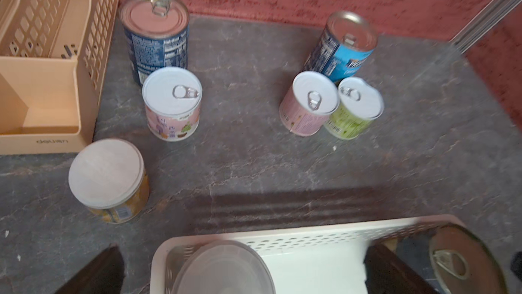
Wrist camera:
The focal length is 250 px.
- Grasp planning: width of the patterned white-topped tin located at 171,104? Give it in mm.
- 70 mm
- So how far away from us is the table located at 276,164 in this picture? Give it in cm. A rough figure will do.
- 37 cm
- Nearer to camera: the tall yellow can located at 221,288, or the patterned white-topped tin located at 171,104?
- the tall yellow can
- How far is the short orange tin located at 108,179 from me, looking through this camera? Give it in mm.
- 243 mm
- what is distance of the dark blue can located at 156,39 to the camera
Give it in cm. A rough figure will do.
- 31 cm
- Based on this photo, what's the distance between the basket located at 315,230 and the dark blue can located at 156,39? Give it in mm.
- 269 mm
